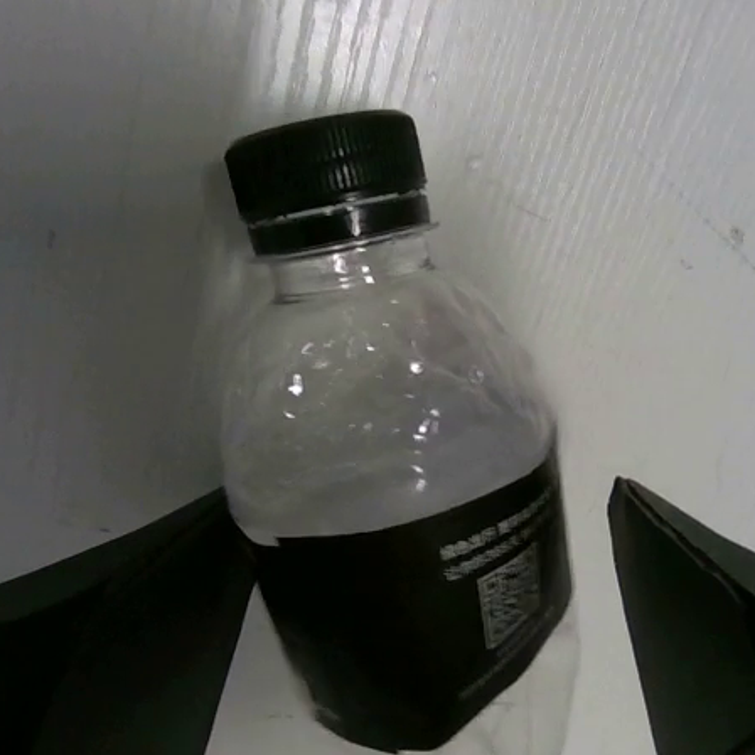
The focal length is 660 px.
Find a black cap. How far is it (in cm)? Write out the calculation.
Location: (329, 169)
Edges: (236, 199), (421, 162)
Span in pixels = √((421 - 236)² + (199 - 162)²) = 189 px
True span ≈ 2.9 cm
Depth = focal length · true span / span in pixels = 660 · 2.9 / 189 = 10.1 cm
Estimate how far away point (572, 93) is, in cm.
13.4
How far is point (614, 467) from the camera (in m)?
0.183
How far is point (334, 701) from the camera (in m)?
0.110
